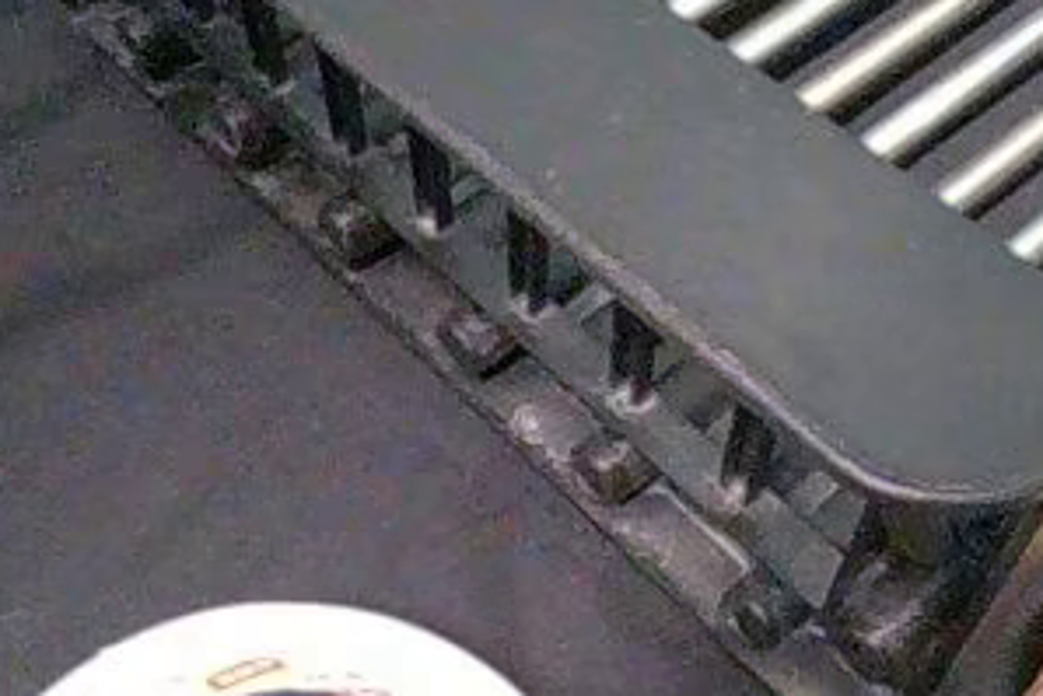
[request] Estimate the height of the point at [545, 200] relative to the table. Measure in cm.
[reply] 8.8
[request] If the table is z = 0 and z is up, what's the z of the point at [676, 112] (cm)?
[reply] 8.9
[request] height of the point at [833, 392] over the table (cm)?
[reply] 8.9
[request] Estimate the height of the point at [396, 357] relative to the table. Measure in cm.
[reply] 0.0
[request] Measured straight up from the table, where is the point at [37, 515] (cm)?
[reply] 0.0
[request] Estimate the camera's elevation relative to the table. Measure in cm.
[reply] 18.7
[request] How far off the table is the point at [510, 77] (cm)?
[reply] 8.8
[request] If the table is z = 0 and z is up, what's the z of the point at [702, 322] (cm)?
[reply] 8.9
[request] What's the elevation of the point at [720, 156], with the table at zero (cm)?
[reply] 8.9
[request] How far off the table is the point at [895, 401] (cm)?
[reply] 8.9
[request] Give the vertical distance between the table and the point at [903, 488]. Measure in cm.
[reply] 8.9
